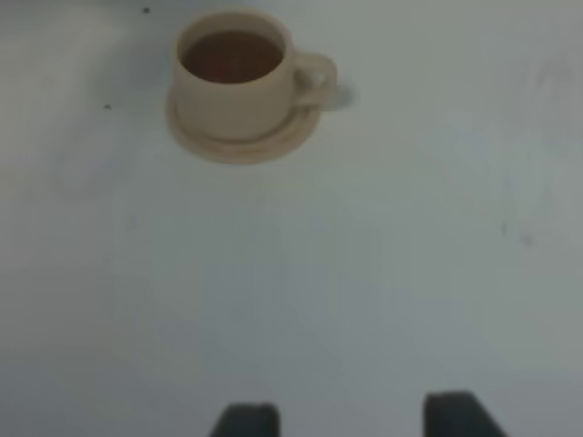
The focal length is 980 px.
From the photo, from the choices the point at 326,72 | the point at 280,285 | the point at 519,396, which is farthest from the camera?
the point at 326,72

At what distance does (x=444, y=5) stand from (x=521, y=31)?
0.04 metres

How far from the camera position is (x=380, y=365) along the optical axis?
39.1 centimetres

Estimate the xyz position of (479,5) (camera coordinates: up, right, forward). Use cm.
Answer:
(11.4, 10.0, 52.4)

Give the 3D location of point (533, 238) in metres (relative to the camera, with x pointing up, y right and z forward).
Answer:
(-0.009, 0.105, 0.428)

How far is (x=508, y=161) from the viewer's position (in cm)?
45.6

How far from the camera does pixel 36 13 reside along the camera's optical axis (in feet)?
1.73

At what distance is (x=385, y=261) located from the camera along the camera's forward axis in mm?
423

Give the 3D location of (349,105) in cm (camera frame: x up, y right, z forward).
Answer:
(5.5, 2.8, 48.0)

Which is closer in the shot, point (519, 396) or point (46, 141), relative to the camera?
point (519, 396)

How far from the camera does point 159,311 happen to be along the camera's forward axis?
409 millimetres

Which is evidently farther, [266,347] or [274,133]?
[274,133]

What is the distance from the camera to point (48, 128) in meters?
0.47

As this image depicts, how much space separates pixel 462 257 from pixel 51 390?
177 mm

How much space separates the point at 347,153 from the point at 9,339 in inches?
6.76

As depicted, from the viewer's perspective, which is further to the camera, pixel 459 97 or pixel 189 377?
pixel 459 97

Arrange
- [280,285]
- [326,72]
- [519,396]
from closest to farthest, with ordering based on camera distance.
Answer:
[519,396] → [280,285] → [326,72]

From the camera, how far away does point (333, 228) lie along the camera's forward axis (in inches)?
17.08

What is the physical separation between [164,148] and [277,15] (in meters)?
0.11

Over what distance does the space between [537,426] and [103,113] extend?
0.816 feet

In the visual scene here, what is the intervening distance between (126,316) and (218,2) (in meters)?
0.20

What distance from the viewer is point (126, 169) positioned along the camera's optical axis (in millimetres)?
458

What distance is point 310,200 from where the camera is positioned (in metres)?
0.44
